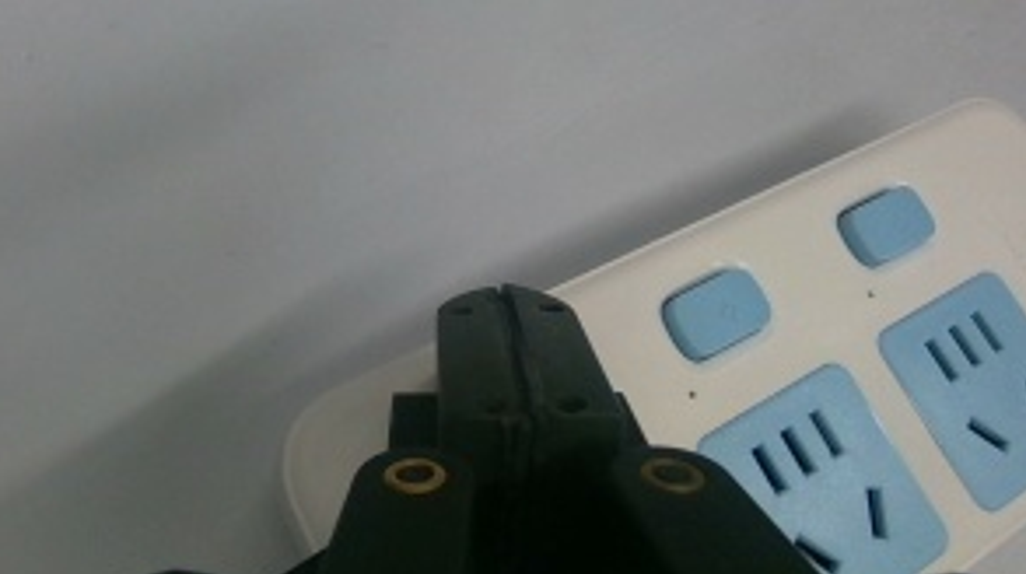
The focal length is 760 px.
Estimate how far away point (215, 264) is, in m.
0.14
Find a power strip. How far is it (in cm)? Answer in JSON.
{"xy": [891, 334], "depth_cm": 13.1}
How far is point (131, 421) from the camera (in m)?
0.13
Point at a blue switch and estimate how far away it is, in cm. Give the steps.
Position in the image: (887, 225)
Endpoints: (872, 196), (900, 253)
Span in the image = sqrt((900 - 872)^2 + (253 - 196)^2) = 64 px
True span: about 1.1 cm
Depth = focal length * true span / span in the image = 760 * 1.1 / 64 = 13.1 cm
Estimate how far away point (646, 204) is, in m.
0.16
